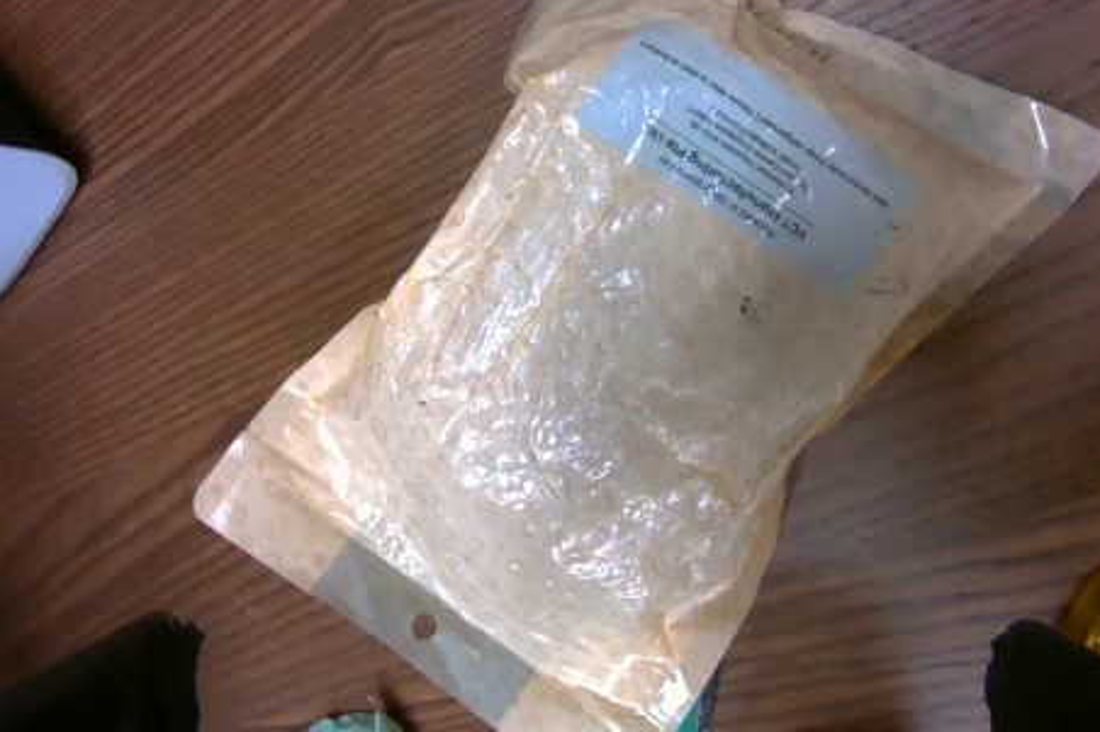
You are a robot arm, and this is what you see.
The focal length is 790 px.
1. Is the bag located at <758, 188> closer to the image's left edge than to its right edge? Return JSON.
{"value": "no"}
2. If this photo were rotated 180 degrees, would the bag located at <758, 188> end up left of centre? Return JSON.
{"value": "yes"}
